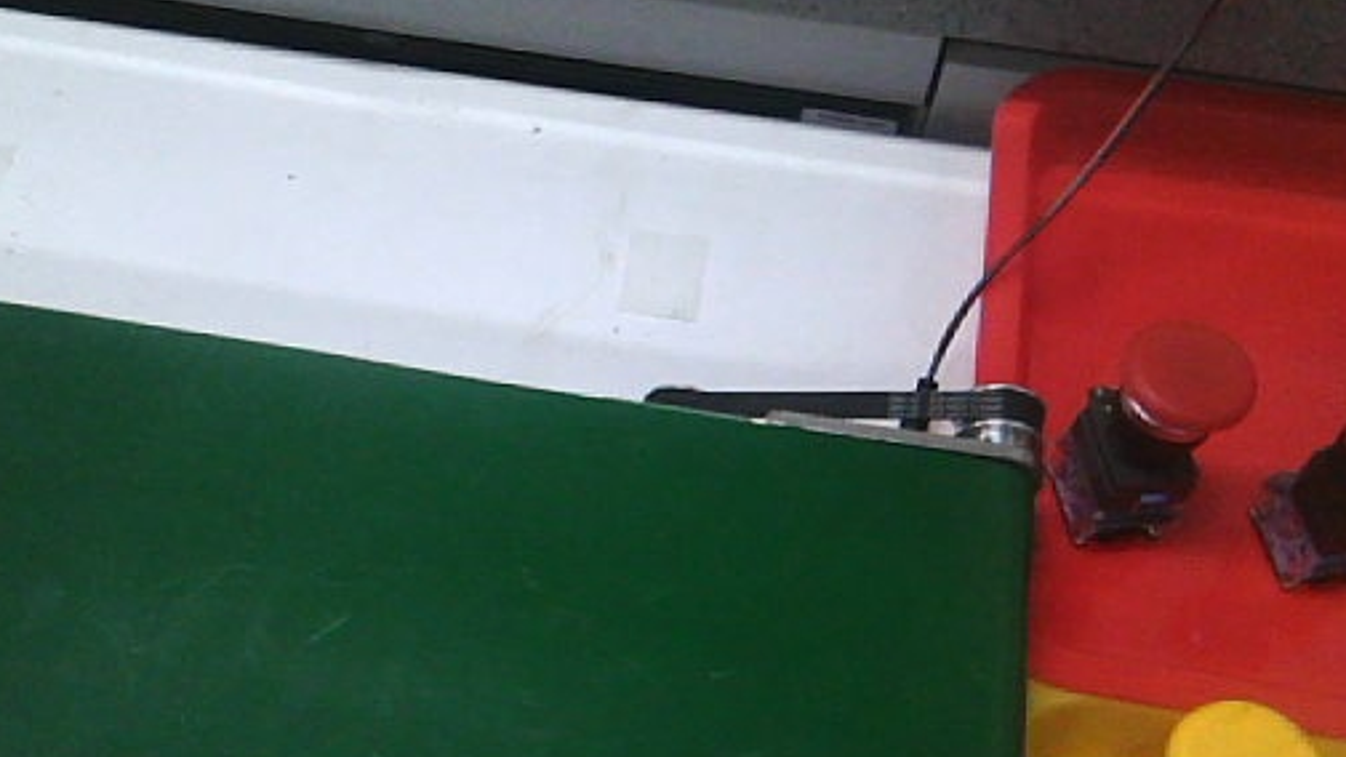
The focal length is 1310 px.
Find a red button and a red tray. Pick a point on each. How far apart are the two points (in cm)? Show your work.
Red button: pixel (1187, 377), depth ≈ 37.2 cm
Red tray: pixel (1254, 214), depth ≈ 49.9 cm
Offset in the image plane ≈ 11.3 cm
Depth offset = 49.9 - 37.2 = 12.7 cm
Total distance = √(offset in the image plane² + depth offset²) = √(11.3² + 12.7²) = 17.0 cm
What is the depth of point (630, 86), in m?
0.544
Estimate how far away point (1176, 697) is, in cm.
37.5
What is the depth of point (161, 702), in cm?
33.7
